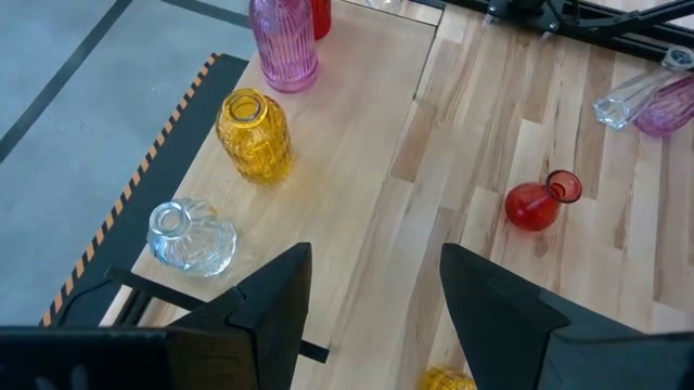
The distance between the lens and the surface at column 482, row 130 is 56 cm.
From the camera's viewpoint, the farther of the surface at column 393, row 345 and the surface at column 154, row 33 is the surface at column 154, row 33.
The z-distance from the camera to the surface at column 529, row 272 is 48 cm.
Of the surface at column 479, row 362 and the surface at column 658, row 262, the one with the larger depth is the surface at column 658, row 262.
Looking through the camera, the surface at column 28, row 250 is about 129 cm away.
